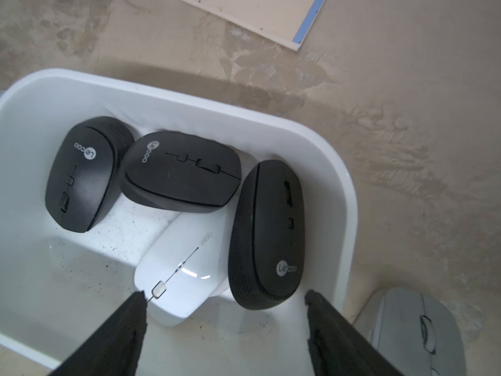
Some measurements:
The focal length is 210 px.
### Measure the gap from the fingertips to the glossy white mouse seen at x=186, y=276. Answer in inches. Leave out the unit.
2.9

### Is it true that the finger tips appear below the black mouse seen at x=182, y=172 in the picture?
yes

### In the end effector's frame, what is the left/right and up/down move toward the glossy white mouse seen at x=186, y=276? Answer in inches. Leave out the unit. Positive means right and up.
(-1.2, -1.6)

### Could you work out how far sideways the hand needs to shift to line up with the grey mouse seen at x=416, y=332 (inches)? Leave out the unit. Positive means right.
4.9

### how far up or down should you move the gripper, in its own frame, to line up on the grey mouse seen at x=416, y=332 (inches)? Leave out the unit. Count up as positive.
-2.1

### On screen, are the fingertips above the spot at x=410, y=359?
yes

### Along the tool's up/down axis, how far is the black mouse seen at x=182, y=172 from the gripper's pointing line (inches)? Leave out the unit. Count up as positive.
1.1

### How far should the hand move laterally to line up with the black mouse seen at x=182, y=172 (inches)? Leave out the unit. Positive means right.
-1.3

